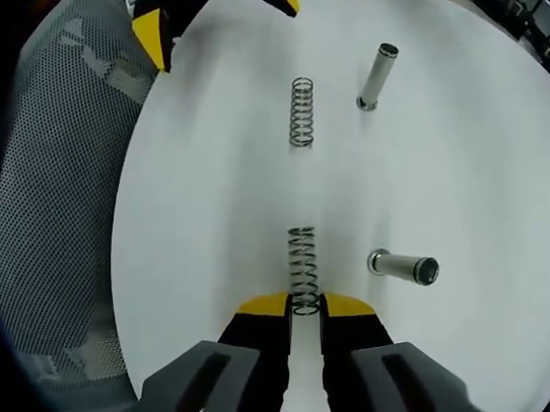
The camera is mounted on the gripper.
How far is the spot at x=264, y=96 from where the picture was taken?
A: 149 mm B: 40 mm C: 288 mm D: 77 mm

A

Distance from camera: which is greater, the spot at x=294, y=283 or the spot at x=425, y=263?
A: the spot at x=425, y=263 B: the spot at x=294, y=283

B

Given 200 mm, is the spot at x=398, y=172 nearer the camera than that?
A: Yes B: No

A

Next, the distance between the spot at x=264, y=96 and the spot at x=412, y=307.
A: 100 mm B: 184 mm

B

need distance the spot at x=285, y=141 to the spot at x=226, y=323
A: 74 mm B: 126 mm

B

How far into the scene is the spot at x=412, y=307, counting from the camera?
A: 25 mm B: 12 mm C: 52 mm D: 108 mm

D

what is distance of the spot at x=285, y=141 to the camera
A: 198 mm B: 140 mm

B

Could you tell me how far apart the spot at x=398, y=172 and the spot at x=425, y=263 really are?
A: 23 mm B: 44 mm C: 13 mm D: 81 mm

D

